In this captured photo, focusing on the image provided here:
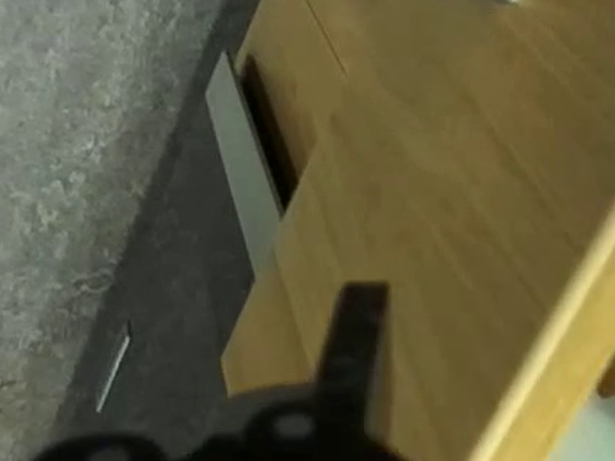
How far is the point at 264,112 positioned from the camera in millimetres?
830

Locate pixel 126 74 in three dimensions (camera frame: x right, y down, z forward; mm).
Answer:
(-172, -152, 1064)

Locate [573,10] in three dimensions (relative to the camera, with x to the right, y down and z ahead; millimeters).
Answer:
(57, -47, 222)

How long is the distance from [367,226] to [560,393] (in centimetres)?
9.3

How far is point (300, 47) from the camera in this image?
31.32 inches

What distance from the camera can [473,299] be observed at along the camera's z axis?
23.4cm

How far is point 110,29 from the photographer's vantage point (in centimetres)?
103.5

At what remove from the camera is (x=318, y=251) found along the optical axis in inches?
12.51

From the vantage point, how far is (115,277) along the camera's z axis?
1.195 m

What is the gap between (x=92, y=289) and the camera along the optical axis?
1.197 metres

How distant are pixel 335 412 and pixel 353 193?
0.187m

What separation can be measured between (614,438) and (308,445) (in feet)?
0.880

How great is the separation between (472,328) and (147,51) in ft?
2.843

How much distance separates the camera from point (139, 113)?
108.9cm

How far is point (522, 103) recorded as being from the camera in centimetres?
23.3

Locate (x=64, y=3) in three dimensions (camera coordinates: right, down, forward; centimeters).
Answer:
(-22.0, -21.0, 101.5)

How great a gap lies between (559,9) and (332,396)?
13.3cm
